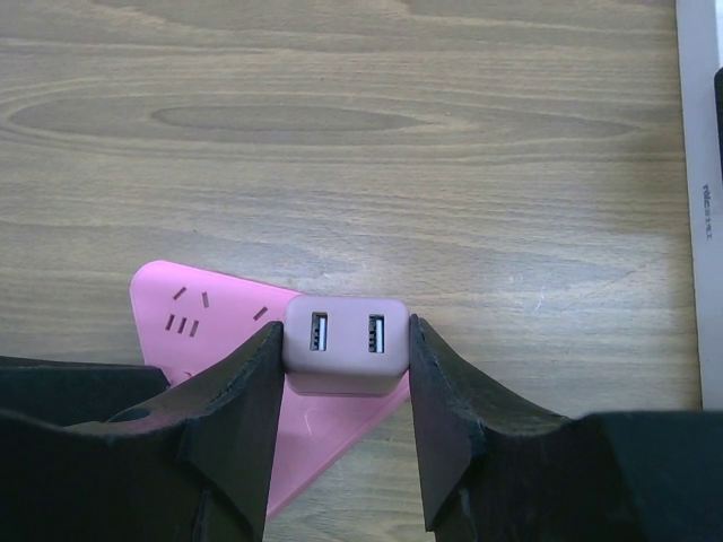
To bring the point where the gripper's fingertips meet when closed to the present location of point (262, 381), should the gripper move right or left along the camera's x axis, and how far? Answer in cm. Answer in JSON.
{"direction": "left", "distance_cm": 2.0}

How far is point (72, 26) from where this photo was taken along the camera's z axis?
27.2 centimetres

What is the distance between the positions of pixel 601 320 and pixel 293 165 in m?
0.176

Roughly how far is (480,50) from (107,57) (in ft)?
0.721

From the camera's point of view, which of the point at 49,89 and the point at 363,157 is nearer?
the point at 363,157

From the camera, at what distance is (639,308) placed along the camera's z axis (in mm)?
212

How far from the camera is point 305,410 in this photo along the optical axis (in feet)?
0.616

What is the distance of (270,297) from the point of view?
0.205 meters

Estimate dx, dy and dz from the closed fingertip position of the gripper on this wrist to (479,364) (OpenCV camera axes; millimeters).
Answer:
(62, 25, 70)

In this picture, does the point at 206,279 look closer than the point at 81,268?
Yes

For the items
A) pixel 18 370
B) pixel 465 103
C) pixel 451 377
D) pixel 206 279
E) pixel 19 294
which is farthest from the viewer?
pixel 19 294

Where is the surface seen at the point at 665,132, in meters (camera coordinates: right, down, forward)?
(0.151, -0.070, 0.220)

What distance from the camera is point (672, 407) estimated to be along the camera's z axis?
20.6 centimetres

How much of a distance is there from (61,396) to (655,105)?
29.6 cm

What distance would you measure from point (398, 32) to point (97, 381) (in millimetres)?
225

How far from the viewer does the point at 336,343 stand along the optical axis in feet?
0.446

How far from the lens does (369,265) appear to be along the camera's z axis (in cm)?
23.2

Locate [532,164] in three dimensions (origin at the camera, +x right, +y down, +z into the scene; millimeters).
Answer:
(86, -56, 226)

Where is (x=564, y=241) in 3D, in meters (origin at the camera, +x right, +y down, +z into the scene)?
(0.100, -0.016, 0.220)

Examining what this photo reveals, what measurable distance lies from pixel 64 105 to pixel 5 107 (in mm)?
41

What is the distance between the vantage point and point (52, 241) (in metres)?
0.258

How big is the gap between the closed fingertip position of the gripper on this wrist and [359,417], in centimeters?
5.6

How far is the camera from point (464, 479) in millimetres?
67

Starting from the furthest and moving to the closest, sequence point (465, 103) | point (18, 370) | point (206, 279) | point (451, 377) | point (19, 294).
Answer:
point (19, 294) → point (465, 103) → point (206, 279) → point (18, 370) → point (451, 377)

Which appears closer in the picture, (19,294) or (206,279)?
(206,279)

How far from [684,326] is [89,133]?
1.105 ft

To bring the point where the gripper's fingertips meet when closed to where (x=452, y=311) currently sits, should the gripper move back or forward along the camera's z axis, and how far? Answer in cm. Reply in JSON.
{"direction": "forward", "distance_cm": 7.5}
